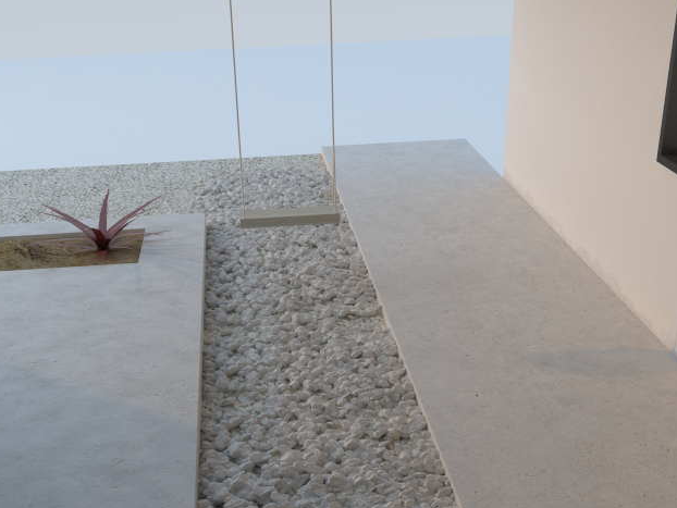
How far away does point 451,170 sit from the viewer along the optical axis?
6.56 metres

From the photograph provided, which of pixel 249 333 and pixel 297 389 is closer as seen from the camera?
pixel 297 389

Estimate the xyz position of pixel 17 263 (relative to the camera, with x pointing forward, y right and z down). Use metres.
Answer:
(4.90, -1.64, 0.05)

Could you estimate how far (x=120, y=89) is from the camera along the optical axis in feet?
43.5

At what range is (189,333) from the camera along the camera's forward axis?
13.3ft

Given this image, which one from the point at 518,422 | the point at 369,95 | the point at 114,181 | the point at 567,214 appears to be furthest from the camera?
the point at 369,95

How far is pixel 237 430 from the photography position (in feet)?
11.5

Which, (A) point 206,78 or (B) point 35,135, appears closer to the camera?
(B) point 35,135

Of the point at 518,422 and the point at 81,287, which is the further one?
the point at 81,287

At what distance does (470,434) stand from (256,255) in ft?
6.93

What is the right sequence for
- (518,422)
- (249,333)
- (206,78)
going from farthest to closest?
(206,78), (249,333), (518,422)

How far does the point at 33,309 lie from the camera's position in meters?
4.34

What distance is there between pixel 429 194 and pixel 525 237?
95 cm

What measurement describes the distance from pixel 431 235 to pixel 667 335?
5.46 ft

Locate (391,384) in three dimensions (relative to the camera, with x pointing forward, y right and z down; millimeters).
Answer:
(3838, 213, 524)

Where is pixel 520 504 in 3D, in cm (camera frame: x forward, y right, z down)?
(296, 57, 78)

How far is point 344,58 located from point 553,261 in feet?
34.9

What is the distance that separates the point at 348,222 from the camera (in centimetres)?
568

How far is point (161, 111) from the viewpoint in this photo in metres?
11.9

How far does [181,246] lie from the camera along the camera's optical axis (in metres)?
5.10

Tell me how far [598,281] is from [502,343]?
0.87 m

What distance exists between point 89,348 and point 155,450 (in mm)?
909

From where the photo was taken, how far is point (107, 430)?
3.31 m
